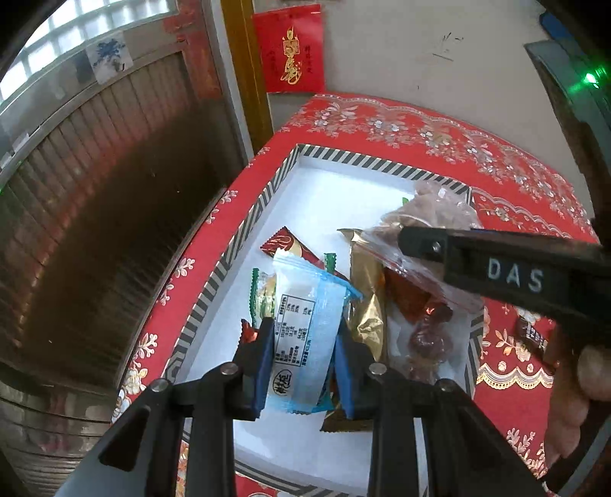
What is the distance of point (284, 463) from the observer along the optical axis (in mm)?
128

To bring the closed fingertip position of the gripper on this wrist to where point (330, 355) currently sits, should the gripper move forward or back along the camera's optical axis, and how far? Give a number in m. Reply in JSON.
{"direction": "back", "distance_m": 0.028}

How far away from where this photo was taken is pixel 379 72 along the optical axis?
0.41 m

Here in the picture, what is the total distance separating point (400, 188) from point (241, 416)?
28.1 cm

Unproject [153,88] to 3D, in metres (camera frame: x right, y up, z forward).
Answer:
(-0.276, 0.327, 0.279)

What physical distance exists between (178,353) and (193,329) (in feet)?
0.08

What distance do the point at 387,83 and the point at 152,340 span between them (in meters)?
0.67

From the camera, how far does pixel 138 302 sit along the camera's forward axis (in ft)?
1.38

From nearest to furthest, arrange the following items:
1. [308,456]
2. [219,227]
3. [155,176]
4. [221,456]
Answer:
[221,456], [308,456], [219,227], [155,176]

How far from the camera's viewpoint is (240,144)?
1.973ft

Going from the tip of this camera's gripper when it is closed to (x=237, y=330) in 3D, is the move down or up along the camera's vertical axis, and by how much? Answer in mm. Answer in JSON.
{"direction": "down", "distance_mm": 23}

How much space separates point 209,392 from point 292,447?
122 millimetres

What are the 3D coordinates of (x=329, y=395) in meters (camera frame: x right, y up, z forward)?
(0.014, -0.068, 0.105)

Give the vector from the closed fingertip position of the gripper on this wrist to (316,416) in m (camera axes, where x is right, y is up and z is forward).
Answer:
(0.012, -0.080, 0.018)

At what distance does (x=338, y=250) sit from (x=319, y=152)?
0.433ft

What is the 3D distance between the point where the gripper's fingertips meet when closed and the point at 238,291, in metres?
0.10

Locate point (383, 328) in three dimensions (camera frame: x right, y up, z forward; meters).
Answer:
(0.052, -0.042, 0.138)

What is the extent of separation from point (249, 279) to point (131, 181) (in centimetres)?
33.7

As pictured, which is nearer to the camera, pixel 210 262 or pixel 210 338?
pixel 210 338

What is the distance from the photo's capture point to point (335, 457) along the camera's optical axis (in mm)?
129

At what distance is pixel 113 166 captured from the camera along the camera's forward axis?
11.15 inches

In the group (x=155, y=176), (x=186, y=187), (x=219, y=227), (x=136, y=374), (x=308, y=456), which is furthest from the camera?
(x=186, y=187)

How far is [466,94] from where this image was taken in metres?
0.35

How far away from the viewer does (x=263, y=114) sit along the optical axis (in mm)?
582

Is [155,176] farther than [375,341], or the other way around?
[155,176]

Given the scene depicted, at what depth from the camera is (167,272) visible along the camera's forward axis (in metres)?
0.48
